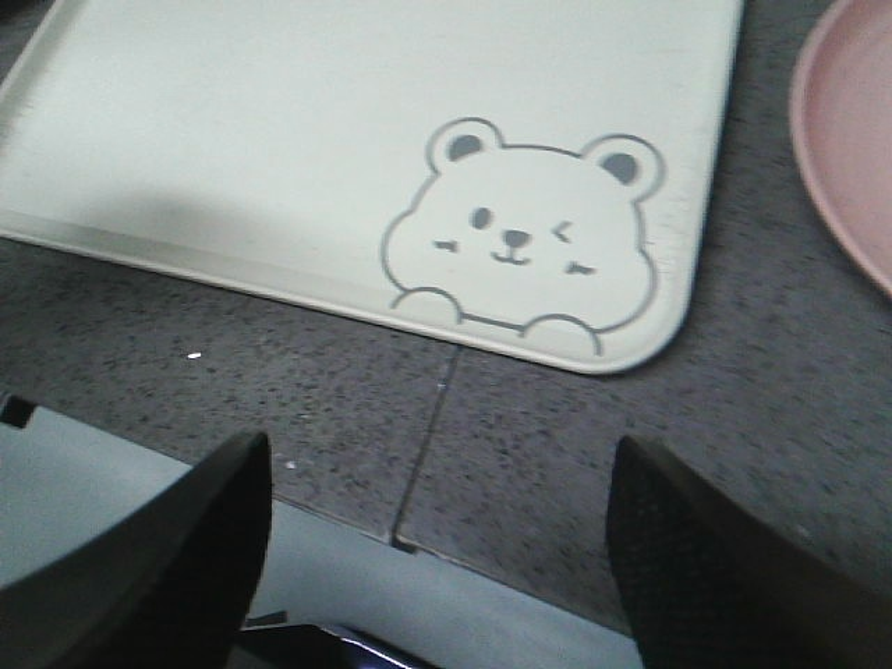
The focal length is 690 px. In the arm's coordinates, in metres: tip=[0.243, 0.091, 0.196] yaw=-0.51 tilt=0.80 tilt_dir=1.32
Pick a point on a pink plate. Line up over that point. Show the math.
Pink plate: at (841, 96)
Going straight down, the gripper lands at: (539, 549)
Offset right in the image ≈ 0.125 m
Offset up in the image ≈ 0.167 m
Image right, in the arm's axes = (cos(yaw), sin(yaw)) = (cos(-0.51), sin(-0.51)) = (0.873, -0.488)
Image up, in the arm's axes = (-sin(yaw), cos(yaw)) = (0.488, 0.873)
Move = offset right · image right + offset up · image up = 0.125 · (0.873, -0.488) + 0.167 · (0.488, 0.873) = (0.191, 0.085) m
Target = tip + move = (0.243, 0.091) + (0.191, 0.085) = (0.434, 0.176) m
Distance to move = √(0.191² + 0.085²) = 0.209 m
Lined up before moving (within 0.02 m)? 0.209 ≥ 0.02, so no
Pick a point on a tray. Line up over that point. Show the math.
Tray: at (475, 173)
Going straight down, the gripper lands at: (539, 549)
Offset right in the image ≈ -0.021 m
Offset up in the image ≈ 0.158 m
Image right, in the arm's axes = (cos(yaw), sin(yaw)) = (cos(-0.51), sin(-0.51)) = (0.873, -0.488)
Image up, in the arm's axes = (-sin(yaw), cos(yaw)) = (0.488, 0.873)
Move = offset right · image right + offset up · image up = -0.021 · (0.873, -0.488) + 0.158 · (0.488, 0.873) = (0.059, 0.148) m
Target = tip + move = (0.243, 0.091) + (0.059, 0.148) = (0.302, 0.239) m
Distance to move = √(0.059² + 0.148²) = 0.159 m
Lined up before moving (within 0.02 m)? 0.159 ≥ 0.02, so no
